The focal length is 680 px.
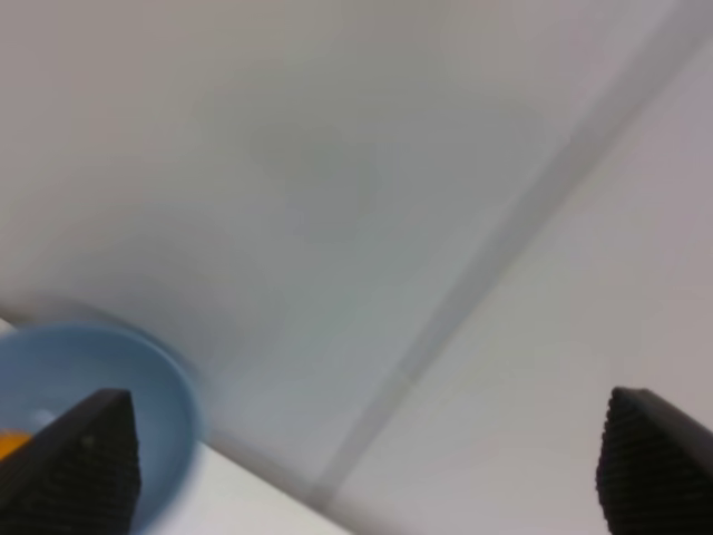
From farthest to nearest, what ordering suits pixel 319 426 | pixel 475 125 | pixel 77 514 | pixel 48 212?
1. pixel 319 426
2. pixel 48 212
3. pixel 475 125
4. pixel 77 514

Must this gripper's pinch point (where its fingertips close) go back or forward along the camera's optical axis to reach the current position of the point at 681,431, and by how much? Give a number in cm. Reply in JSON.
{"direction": "back", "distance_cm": 2.0}

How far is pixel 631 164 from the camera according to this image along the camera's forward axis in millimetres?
339

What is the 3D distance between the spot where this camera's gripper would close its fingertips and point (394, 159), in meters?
0.258

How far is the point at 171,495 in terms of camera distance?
0.466 metres

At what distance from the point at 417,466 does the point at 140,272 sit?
244 mm

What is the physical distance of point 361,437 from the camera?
503mm

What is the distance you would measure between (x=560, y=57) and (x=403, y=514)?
0.377m

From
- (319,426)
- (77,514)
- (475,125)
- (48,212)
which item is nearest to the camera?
(77,514)

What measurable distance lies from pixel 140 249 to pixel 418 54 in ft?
0.730

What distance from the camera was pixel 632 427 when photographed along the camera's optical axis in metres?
0.107

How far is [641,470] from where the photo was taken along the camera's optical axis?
0.099 meters

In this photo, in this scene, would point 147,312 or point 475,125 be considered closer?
point 475,125

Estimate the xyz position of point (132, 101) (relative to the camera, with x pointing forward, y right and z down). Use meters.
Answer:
(0.379, -0.126, -0.092)

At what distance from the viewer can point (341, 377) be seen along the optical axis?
0.470 meters

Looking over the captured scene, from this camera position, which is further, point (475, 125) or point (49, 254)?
point (49, 254)

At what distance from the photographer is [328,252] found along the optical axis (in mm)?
408

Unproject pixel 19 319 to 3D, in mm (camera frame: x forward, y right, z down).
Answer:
(507, -251, 38)

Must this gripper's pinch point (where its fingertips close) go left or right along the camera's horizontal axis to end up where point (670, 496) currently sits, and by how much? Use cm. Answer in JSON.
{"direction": "right", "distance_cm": 3.9}

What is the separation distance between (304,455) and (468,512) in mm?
133

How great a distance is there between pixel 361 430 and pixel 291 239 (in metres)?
0.169

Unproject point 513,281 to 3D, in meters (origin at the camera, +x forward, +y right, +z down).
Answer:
(0.393, 0.089, 0.008)

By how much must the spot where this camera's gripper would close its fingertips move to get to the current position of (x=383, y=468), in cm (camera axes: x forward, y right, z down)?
(39.8, 1.6, 12.3)

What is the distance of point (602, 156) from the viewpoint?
340 mm

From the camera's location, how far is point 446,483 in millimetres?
512

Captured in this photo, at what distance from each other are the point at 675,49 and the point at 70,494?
0.308m

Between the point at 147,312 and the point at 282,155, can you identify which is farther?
the point at 147,312
